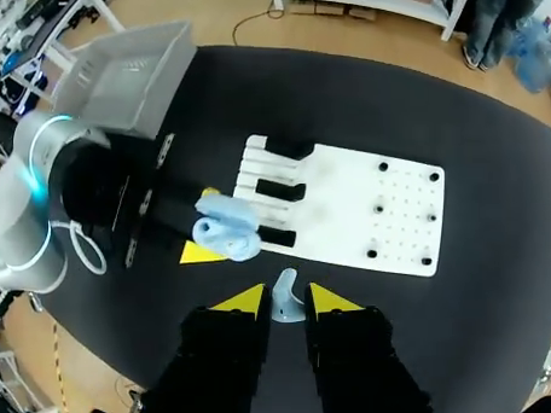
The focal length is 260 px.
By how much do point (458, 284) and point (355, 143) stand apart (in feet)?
0.858

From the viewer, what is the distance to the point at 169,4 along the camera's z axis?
1605 mm

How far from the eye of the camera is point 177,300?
0.352m

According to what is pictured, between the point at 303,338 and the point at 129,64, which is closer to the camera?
the point at 303,338

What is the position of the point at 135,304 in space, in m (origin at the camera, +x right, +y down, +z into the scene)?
(-0.238, 0.167, 0.363)

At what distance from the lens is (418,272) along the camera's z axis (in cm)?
29.7

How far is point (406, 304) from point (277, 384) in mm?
217

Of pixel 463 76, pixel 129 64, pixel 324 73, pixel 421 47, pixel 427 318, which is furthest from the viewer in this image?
pixel 421 47

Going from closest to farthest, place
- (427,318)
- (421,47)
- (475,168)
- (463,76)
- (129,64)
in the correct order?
1. (427,318)
2. (475,168)
3. (129,64)
4. (463,76)
5. (421,47)

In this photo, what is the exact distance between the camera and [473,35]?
33.59 inches

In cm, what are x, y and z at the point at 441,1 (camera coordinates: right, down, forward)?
(107.4, -136.2, 100.2)

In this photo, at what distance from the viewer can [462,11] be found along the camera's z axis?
94.4 centimetres

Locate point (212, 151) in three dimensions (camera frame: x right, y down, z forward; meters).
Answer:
(-0.100, -0.085, 0.385)

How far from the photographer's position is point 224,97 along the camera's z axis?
401mm

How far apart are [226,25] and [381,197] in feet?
5.593

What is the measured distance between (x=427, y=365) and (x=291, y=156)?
36.6 centimetres

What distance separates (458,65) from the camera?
1089 millimetres

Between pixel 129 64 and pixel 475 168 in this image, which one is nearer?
pixel 475 168

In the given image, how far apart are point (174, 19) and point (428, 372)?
239.7 centimetres

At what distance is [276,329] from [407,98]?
0.405 m

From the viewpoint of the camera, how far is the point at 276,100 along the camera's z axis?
1.257 ft

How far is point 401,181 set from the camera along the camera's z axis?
0.322m

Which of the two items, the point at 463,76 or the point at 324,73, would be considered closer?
the point at 324,73
